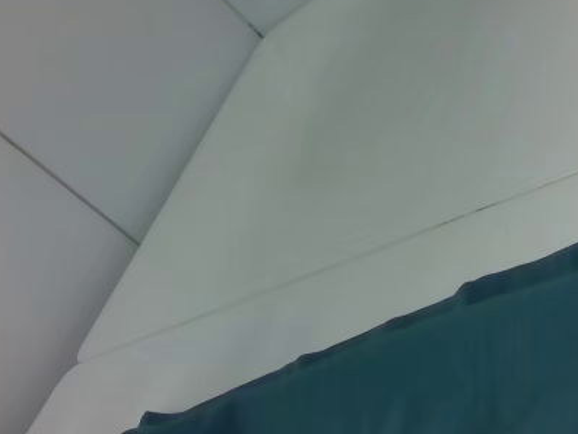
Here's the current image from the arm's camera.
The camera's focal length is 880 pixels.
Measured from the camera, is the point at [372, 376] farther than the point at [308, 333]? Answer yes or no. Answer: no
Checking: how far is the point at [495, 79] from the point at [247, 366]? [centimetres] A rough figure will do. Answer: 28
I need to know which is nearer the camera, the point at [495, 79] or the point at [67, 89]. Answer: point at [495, 79]
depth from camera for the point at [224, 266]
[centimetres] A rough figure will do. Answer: 82
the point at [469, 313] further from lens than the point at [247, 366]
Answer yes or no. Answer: no
